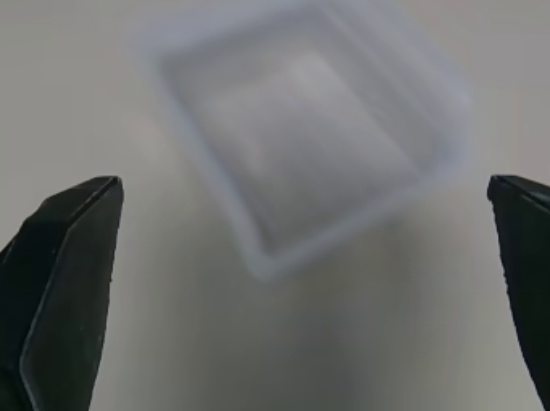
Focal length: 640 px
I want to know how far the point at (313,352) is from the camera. 22 centimeters
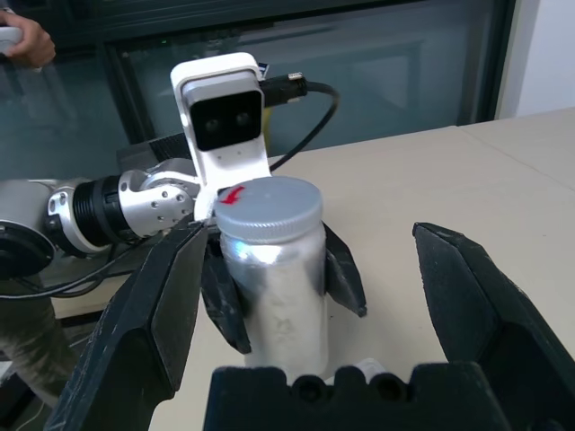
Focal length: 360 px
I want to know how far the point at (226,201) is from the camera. 17 centimeters
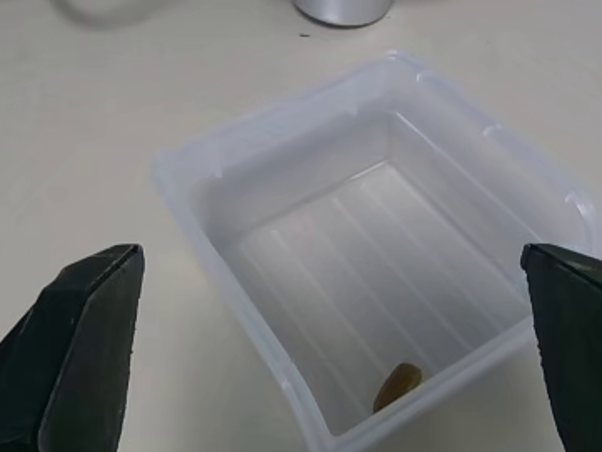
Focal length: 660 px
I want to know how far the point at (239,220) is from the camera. 24 centimeters
